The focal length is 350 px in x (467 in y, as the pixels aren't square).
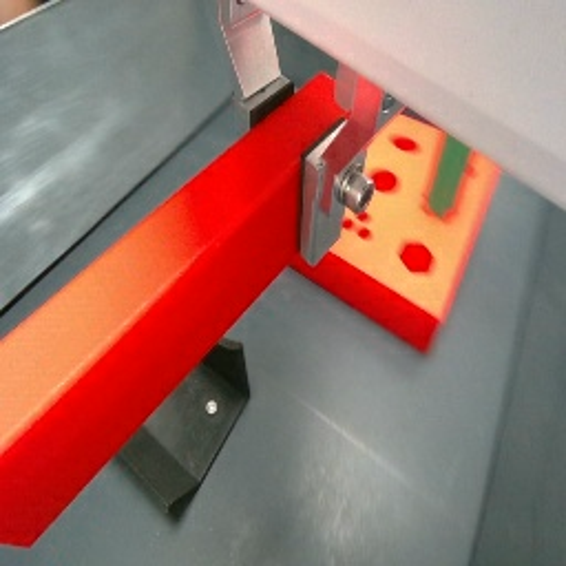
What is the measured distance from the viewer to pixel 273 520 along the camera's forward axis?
0.942ft

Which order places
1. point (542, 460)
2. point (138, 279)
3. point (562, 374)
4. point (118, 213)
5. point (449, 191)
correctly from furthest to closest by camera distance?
point (118, 213) > point (449, 191) > point (562, 374) > point (542, 460) > point (138, 279)

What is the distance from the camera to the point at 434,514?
11.21 inches

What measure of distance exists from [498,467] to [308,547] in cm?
16.9

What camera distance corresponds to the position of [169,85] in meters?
0.55

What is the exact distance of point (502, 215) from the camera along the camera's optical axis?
45.1 centimetres

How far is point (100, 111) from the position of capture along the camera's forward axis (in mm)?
482

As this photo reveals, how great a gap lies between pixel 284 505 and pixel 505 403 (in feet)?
0.73

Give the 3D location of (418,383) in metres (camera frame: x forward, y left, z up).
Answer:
(0.341, -0.141, -0.075)

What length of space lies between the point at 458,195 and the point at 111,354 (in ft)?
1.33

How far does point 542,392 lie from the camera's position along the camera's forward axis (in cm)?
30.4

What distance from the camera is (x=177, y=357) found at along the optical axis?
0.409 ft

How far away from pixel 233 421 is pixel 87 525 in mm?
137

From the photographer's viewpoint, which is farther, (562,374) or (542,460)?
(562,374)

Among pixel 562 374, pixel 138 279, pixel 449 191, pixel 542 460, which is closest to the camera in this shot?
pixel 138 279

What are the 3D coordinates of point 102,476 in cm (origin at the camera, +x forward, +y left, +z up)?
(30.9, 15.7, -13.1)

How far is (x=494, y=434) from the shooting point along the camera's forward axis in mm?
314

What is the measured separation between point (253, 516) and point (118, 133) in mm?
422

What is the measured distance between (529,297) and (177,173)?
473 millimetres

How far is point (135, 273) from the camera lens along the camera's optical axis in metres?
0.11

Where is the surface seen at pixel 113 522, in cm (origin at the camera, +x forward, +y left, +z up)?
(29.0, 13.8, -15.3)

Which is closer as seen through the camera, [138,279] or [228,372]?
[138,279]
